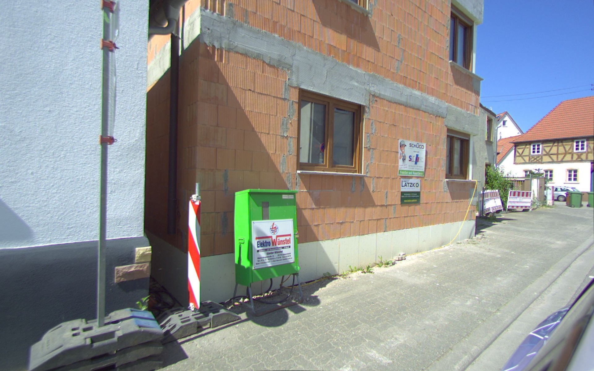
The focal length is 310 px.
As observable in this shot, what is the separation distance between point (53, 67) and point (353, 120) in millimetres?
4279

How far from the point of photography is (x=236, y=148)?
3871 mm

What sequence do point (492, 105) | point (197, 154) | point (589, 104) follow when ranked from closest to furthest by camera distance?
1. point (197, 154)
2. point (492, 105)
3. point (589, 104)

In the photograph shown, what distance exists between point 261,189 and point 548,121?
4402cm

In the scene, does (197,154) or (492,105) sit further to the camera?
(492,105)

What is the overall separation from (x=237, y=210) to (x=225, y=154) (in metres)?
0.69

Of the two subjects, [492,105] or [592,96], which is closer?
[492,105]

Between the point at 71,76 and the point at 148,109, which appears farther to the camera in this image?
the point at 148,109

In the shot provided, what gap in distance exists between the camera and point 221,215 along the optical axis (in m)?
3.77

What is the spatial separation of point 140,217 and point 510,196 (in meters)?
18.0

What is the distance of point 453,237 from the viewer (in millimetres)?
7604

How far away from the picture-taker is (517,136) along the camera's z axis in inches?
1730

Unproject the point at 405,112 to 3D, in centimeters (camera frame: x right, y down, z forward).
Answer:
(227, -135, 620)

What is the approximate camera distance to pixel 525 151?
35838 millimetres

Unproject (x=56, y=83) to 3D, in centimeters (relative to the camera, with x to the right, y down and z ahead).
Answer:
(-184, -73, 239)

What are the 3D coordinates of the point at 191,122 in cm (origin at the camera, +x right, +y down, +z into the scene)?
(-122, -69, 371)

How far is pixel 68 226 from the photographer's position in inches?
95.9

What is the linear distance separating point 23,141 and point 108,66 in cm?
80

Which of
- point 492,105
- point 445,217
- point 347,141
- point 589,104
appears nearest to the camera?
point 347,141

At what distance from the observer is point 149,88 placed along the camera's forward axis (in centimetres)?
315

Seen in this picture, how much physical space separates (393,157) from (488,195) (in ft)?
34.4

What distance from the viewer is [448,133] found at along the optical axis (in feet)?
25.2

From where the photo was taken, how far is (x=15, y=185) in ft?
7.34
